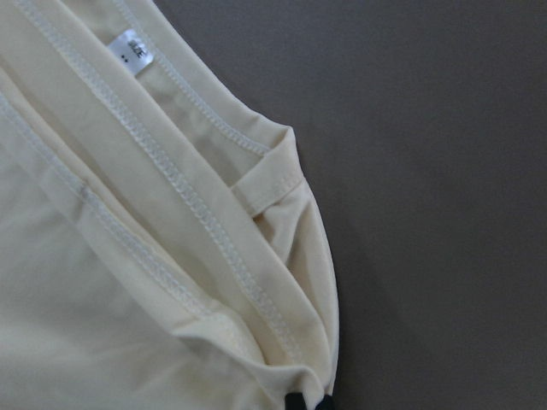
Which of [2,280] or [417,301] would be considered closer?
[417,301]

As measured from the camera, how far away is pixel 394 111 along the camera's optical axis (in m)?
0.169

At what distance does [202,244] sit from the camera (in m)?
0.174

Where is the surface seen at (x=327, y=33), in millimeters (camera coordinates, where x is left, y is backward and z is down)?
(-24, -175, -75)

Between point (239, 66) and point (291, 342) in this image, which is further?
point (239, 66)

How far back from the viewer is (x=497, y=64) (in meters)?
0.164

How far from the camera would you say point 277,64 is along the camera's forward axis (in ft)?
0.583

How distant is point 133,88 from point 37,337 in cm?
12.5

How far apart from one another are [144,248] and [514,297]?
0.157 metres

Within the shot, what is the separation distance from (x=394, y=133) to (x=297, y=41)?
2.34 inches

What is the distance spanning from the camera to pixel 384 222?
0.168m

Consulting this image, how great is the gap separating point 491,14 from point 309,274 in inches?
5.23

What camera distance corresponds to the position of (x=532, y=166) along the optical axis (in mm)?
160

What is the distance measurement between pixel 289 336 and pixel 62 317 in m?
0.107

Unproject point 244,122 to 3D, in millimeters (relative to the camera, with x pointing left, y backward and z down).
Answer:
(13, -176, -36)

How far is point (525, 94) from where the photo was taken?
16.2cm

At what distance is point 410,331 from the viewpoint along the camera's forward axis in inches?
6.48

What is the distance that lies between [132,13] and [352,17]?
102 millimetres

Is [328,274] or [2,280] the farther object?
[2,280]

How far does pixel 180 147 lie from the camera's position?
17.8cm

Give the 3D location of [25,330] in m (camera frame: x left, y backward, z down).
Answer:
(0.118, -0.186, 0.060)
